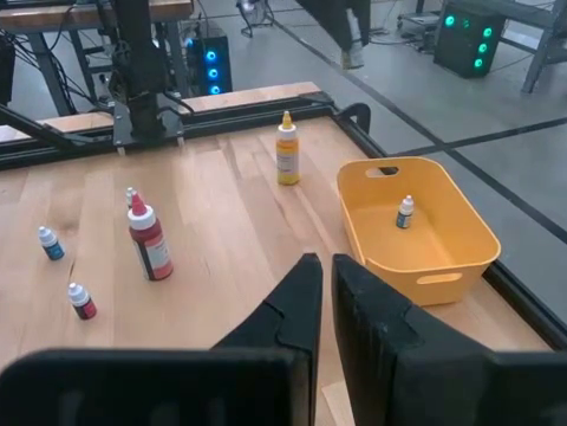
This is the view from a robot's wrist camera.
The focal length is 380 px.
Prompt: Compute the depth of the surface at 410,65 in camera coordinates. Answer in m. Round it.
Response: approximately 3.62m

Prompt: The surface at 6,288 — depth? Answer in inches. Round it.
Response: approximately 18in

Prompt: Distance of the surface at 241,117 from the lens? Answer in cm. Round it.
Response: approximately 79cm

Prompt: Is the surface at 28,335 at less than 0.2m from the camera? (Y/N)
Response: N

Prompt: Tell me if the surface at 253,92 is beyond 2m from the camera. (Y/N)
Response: N

